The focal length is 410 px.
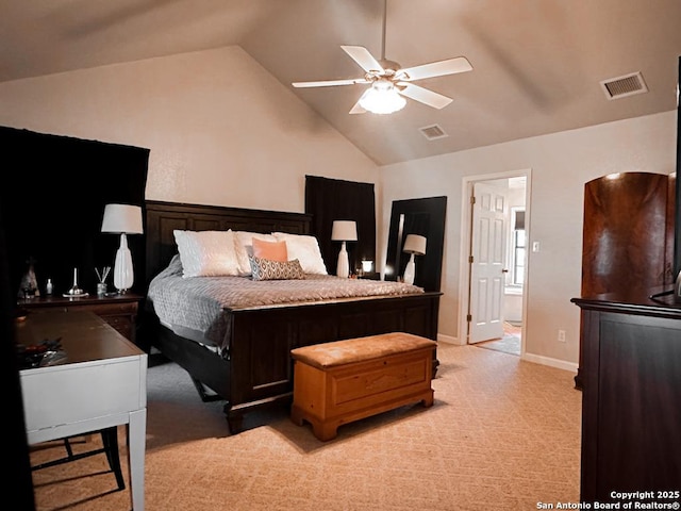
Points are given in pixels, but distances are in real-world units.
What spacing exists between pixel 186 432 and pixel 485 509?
5.84 ft

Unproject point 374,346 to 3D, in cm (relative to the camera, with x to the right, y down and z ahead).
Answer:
(23, 62, 281)

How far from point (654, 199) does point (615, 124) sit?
3.24 ft

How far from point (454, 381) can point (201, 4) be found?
12.8ft

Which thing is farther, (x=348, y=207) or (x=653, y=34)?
(x=348, y=207)

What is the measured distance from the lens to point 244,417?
2818 millimetres

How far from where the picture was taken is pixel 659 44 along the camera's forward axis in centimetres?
303

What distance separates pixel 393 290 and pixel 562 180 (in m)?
2.21

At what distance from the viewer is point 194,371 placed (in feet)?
10.1

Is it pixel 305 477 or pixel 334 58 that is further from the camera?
pixel 334 58

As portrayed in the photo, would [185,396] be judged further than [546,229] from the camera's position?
No

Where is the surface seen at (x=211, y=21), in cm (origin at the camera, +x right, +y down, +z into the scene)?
(-120, -218, 386)

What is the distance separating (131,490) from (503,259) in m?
5.18

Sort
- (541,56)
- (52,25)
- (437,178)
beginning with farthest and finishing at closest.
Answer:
(437,178), (541,56), (52,25)

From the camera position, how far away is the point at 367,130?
5.43 meters

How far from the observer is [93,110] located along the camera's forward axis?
3.85 metres

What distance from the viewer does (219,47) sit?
4613 millimetres

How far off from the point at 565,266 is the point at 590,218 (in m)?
0.69

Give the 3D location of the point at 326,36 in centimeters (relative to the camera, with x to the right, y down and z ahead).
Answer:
(-14, -218, 412)

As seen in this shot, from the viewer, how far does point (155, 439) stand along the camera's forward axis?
8.21 feet

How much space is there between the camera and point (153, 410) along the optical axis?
294cm

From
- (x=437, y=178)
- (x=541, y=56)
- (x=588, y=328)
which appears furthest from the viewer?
(x=437, y=178)

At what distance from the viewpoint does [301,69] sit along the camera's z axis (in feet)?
15.6
